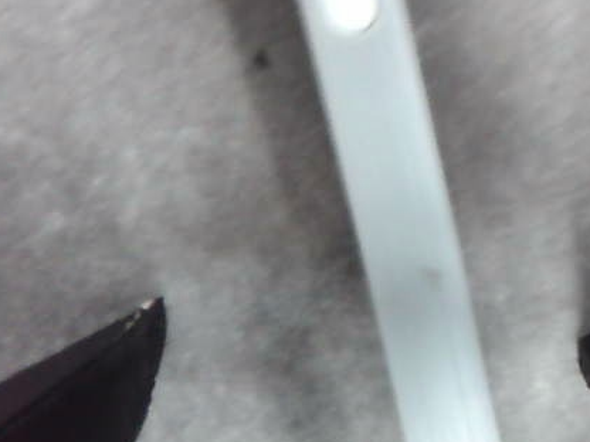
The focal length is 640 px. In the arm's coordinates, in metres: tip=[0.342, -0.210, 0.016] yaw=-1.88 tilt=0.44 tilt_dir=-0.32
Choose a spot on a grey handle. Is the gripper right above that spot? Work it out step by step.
Grey handle: at (390, 234)
Where the gripper would land: (380, 320)
Gap right in the image ≈ 0.002 m
Gap up in the image ≈ 0.017 m
Image right, in the arm's axes = (cos(yaw), sin(yaw)) = (cos(-1.88), sin(-1.88)) = (-0.304, -0.953)
Image up, in the arm's axes = (-sin(yaw), cos(yaw)) = (0.953, -0.304)
Move = gap right × image right + gap up × image up = 0.002 × (-0.304, -0.953) + 0.017 × (0.953, -0.304) = (0.016, -0.007) m
Target = tip + move = (0.342, -0.210) + (0.016, -0.007) = (0.358, -0.217) m
Length of the move = √(0.016² + (-0.007)²) = 0.017 m
Lined up (within 0.02 m)? 0.017 < 0.02, so yes
